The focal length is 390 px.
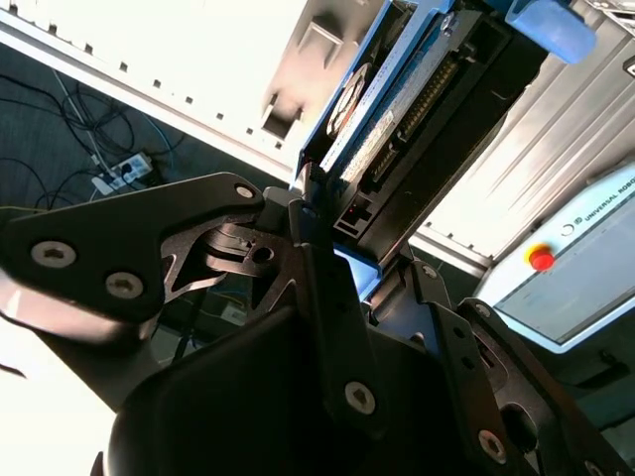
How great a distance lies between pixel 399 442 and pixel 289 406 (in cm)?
2.2

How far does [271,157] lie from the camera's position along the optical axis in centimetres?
50.8

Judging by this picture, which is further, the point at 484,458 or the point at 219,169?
the point at 219,169

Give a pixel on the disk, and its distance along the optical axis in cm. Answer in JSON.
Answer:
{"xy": [417, 110], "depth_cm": 11.1}

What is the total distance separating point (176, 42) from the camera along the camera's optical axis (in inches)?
17.07

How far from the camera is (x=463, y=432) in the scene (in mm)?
73

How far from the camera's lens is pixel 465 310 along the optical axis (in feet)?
0.410

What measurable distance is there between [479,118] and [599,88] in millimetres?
470

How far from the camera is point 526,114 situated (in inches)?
18.59

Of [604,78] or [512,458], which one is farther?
[604,78]

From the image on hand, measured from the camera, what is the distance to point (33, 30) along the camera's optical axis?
0.427 meters

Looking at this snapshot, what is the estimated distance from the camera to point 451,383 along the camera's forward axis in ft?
0.273

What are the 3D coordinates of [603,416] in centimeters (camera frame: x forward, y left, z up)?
(216.7, -160.2, -100.3)

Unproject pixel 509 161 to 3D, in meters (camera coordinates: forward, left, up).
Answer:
(0.506, -0.250, 0.097)

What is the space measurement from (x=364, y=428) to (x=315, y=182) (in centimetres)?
10.4

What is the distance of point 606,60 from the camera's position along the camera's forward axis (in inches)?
17.23

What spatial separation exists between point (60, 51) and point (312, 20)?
0.940ft

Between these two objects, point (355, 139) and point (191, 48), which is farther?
point (191, 48)
